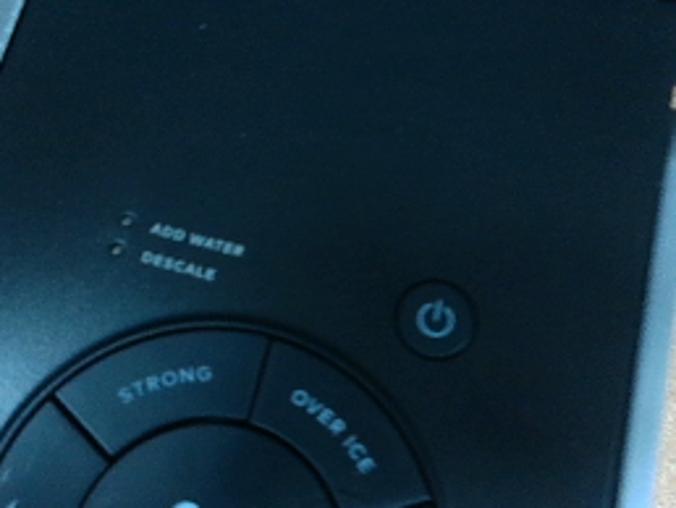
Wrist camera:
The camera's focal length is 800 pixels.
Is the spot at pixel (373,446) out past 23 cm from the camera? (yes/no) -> no
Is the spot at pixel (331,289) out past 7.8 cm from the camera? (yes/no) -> yes
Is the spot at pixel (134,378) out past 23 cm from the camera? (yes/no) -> no
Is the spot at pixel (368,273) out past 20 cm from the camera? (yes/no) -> no
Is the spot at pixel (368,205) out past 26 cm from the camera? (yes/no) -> no
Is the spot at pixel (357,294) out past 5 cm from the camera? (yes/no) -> yes
